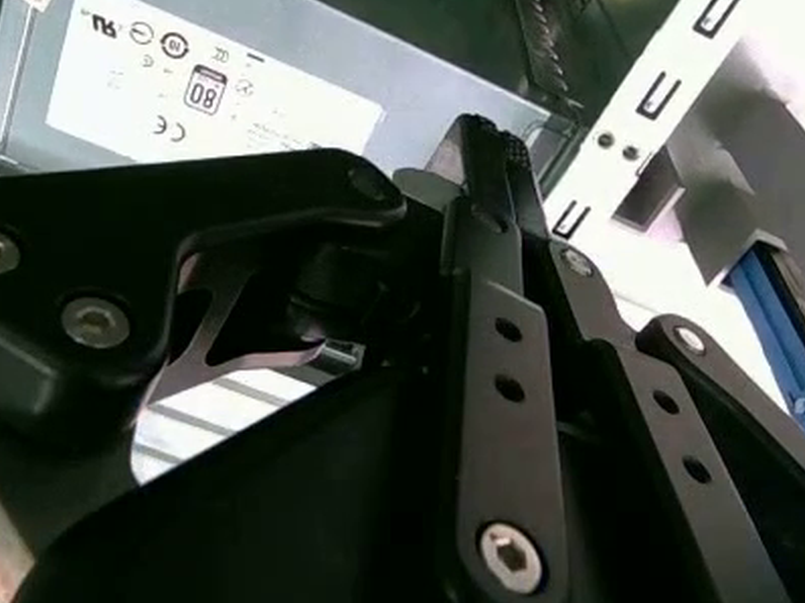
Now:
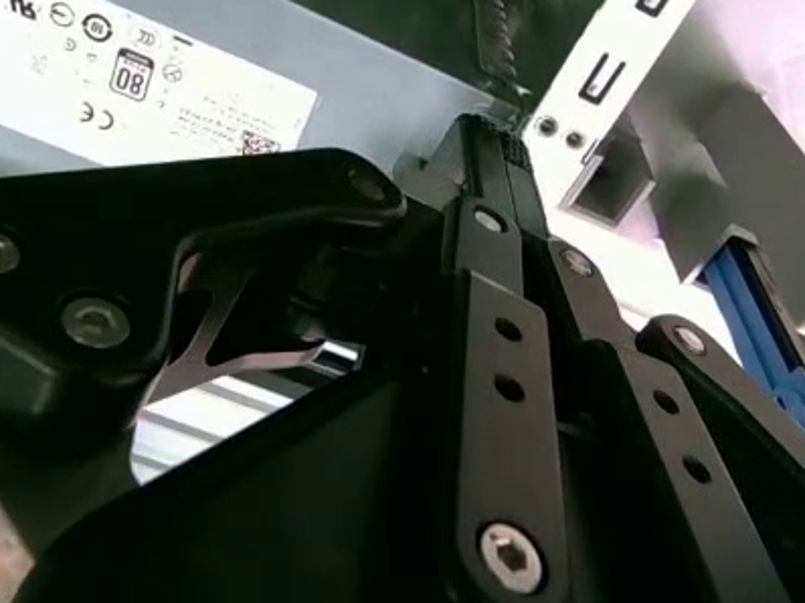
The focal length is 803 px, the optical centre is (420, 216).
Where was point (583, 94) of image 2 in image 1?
[640, 110]
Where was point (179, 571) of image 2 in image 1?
on the gripper
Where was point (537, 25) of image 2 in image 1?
[578, 38]
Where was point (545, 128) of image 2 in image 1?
[602, 142]
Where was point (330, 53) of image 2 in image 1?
[396, 70]
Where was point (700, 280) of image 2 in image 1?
[726, 283]
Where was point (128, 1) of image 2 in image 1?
[205, 19]
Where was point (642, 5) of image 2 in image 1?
[699, 27]
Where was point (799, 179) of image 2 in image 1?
out of view
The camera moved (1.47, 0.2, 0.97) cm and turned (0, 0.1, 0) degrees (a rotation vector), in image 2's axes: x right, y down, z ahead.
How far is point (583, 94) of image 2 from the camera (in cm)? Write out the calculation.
Match in image 1: (640, 110)
Lens distortion: small
Without the rotation = (640, 110) rotated by (0, -0.1, 0) degrees = (638, 110)
Shift in x = 638 − 583 = 55 px
Pixels from centre = 638 − 420 = 218 px
Depth = (focal length × move right − pixels from centre × move ahead) ÷ shift = (803 × 1.47 − 218 × 0.97) ÷ 55 = (1180.41 − 211.46) ÷ 55 = 968.95 ÷ 55 = 17.6 cm
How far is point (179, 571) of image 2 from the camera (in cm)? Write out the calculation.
Match in image 1: it moves with the camera, so can't triangulate
Depth ≈ 5.9 cm
